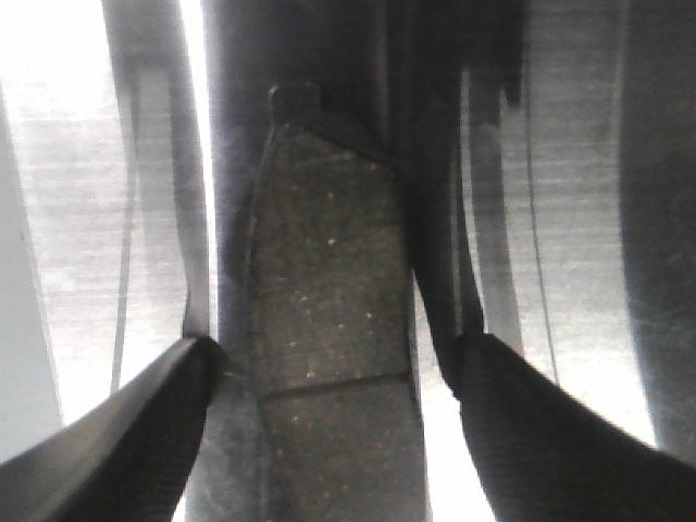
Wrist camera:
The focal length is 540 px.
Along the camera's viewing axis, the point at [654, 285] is 127 millimeters out.
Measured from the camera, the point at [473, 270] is 126 millimeters away.
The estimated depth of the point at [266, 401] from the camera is 121 millimeters.
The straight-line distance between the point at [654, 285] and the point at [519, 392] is 58 millimeters.
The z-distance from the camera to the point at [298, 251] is 112 millimeters.
